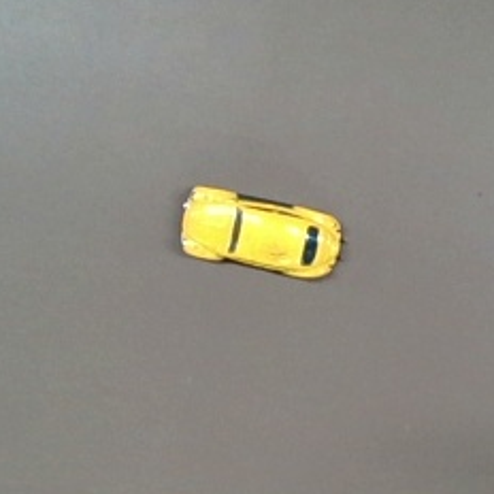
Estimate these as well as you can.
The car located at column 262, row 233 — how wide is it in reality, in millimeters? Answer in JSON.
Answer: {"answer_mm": 43}
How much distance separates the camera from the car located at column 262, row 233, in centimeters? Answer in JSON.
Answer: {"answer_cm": 53.5}
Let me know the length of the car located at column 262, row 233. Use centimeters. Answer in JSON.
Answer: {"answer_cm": 10.7}
